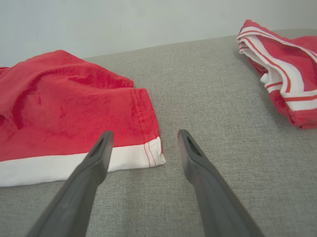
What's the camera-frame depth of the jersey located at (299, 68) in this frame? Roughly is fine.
18 centimetres.
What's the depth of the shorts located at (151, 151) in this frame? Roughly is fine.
15 centimetres.
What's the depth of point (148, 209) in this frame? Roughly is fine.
13 centimetres.
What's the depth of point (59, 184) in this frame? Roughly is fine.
15 centimetres.
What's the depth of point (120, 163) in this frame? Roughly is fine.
15 centimetres.
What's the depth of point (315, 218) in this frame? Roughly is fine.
11 centimetres.
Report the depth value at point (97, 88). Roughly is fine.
19 centimetres.
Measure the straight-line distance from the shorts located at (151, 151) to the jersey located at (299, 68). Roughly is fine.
18 centimetres.
